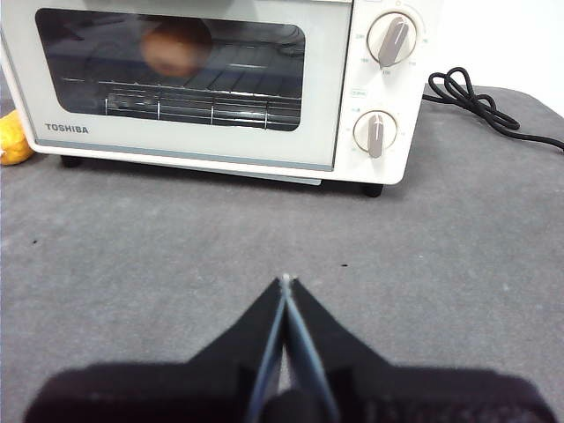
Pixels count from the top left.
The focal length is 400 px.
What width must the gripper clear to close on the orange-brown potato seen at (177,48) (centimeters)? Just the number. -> 5.8
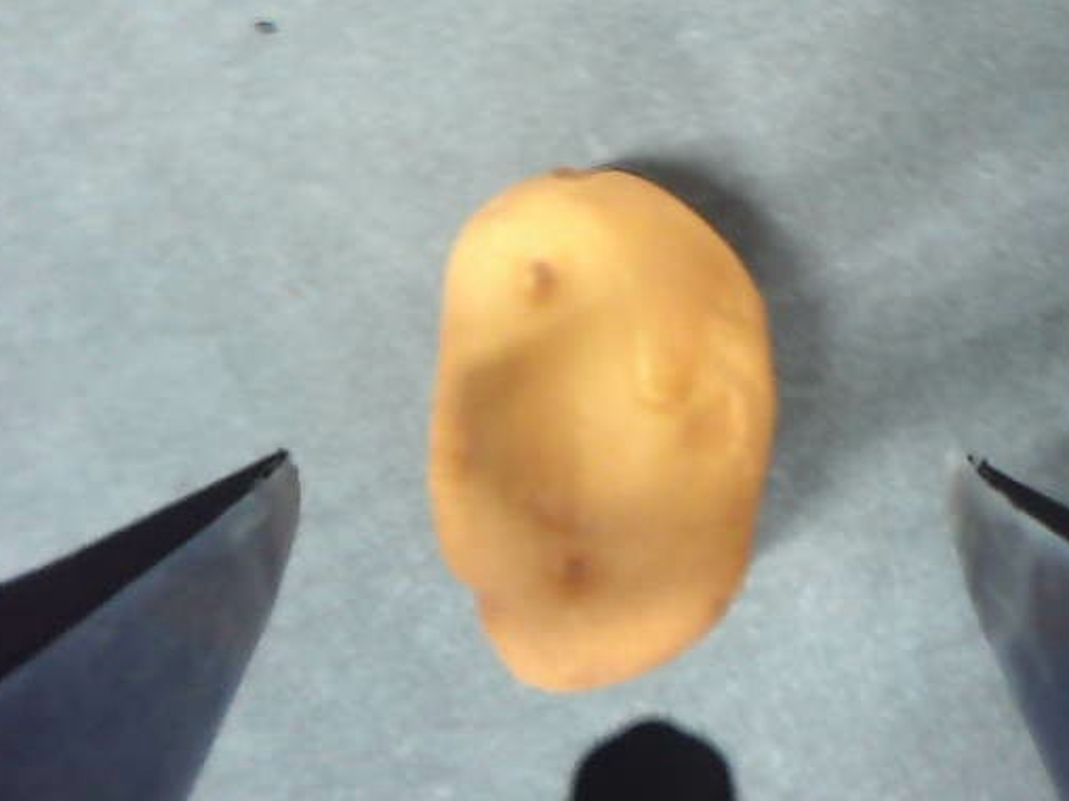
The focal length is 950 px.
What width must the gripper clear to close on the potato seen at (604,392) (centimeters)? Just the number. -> 5.9
